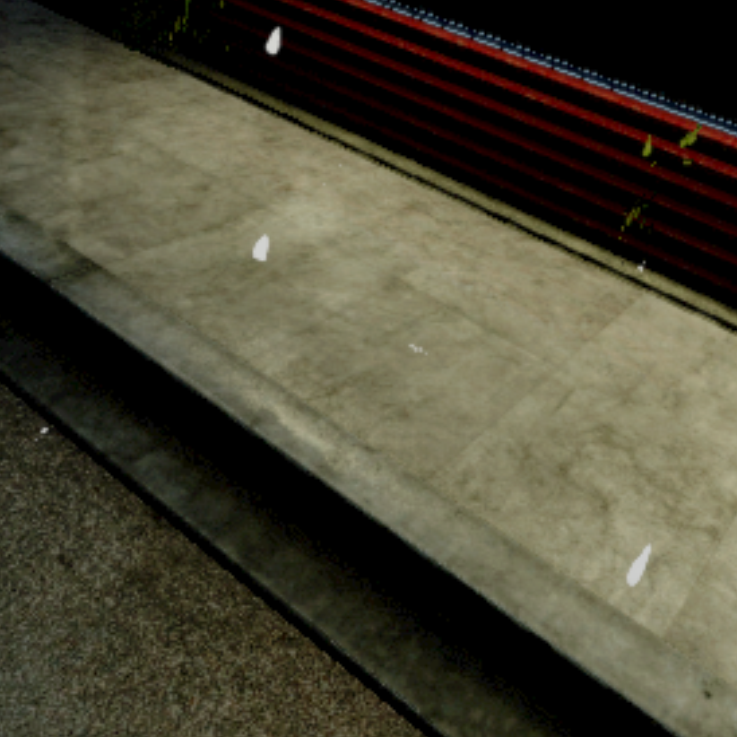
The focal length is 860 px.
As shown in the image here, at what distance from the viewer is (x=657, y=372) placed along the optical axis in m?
4.62

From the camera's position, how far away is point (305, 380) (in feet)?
12.8

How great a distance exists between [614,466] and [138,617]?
83.6 inches

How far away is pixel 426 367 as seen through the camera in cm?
420

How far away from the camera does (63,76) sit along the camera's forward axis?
20.7ft

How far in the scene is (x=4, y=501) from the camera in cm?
330

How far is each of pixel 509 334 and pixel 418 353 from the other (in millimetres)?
608

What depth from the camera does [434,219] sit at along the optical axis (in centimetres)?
559

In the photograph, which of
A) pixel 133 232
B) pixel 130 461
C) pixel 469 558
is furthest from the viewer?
pixel 133 232

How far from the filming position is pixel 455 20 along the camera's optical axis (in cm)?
609

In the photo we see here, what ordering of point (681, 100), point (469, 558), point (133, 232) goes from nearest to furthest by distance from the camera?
point (469, 558) → point (133, 232) → point (681, 100)

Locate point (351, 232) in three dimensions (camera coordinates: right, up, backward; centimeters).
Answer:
(-12, 83, -519)

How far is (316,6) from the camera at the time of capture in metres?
6.60

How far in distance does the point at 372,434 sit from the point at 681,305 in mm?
2843

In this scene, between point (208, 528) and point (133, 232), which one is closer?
point (208, 528)

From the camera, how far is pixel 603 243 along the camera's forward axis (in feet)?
19.7

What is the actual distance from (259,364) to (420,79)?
3317 mm

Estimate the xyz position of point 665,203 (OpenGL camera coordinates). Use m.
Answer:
(1.89, 1.08, -5.66)

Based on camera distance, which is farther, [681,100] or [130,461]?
[681,100]

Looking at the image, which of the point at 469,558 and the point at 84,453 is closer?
the point at 469,558

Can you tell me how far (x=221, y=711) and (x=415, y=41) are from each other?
195 inches

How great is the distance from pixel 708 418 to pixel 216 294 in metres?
2.51

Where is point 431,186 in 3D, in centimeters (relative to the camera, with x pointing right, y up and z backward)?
(45, 135, -637)
